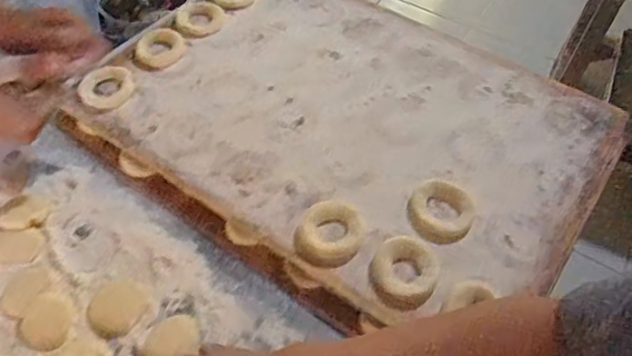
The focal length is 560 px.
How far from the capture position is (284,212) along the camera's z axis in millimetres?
607

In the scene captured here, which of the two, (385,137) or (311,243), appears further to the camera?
(385,137)

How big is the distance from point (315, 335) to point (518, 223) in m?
0.252

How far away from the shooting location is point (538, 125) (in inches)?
27.91

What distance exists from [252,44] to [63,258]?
36.5 cm

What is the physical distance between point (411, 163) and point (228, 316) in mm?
270

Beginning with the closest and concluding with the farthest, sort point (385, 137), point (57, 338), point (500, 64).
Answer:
point (57, 338)
point (385, 137)
point (500, 64)

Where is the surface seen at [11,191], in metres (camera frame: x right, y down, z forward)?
(-0.344, 0.015, 0.632)

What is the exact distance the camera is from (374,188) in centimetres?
62.8

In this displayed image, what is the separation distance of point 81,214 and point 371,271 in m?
0.330

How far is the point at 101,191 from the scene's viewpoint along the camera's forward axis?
0.654 meters

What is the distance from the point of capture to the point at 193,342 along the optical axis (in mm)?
551

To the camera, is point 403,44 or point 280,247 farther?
point 403,44

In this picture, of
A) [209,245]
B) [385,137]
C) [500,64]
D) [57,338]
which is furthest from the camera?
[500,64]

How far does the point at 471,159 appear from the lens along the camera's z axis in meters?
0.667

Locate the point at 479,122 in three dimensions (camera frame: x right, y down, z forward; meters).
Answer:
(0.209, -0.071, 0.708)

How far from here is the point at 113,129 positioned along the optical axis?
0.672 m

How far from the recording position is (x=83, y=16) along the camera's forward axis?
1.767 metres

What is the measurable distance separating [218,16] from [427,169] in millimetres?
372

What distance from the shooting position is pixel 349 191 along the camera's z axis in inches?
24.49

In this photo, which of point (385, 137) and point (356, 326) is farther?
point (385, 137)

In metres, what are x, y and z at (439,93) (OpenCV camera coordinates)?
(0.163, -0.112, 0.730)

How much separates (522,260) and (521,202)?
0.071m
